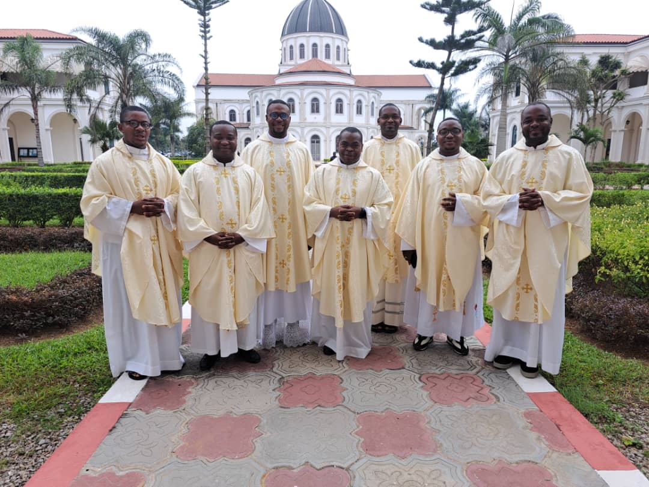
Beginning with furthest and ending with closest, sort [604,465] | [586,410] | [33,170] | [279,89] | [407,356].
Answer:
[279,89] > [33,170] > [407,356] > [586,410] > [604,465]

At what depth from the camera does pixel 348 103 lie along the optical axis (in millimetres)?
49156

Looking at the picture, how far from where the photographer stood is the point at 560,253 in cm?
367

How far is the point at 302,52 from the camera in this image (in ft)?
181

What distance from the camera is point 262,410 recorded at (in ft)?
11.0

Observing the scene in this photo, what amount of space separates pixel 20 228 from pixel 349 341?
6924 mm

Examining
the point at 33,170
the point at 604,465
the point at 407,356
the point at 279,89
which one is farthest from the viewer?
the point at 279,89

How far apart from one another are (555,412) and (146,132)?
384 centimetres

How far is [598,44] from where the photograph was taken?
33.9 m

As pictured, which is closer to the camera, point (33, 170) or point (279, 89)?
point (33, 170)

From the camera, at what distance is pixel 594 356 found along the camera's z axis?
4297 millimetres

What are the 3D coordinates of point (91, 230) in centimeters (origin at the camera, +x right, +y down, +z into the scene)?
(-196, -11, 382)

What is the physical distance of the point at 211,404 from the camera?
3.47 metres

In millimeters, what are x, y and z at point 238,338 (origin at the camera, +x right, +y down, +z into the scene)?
(-788, 870, 4156)

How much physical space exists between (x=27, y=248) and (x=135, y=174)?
17.3 feet

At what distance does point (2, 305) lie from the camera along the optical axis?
4.80m

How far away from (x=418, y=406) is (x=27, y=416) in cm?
295

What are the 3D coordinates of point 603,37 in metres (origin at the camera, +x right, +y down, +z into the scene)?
(21.75, -16.04, 35.47)

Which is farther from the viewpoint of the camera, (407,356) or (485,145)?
(485,145)

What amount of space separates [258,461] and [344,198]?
7.43ft

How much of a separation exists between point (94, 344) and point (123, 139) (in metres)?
2.13

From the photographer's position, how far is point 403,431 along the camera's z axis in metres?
3.10

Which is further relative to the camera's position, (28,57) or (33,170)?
(28,57)
